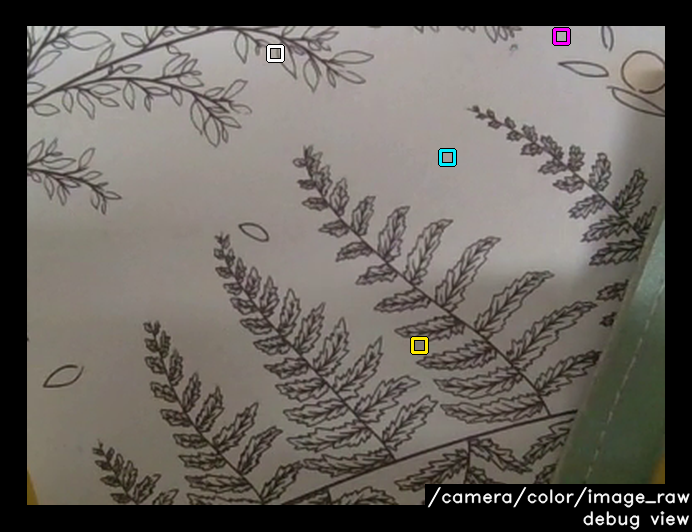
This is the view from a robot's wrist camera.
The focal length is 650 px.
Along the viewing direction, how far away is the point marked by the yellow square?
approximately 102mm
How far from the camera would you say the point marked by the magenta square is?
approximately 104mm
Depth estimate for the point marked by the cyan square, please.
approximately 104mm
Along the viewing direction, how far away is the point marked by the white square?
approximately 107mm
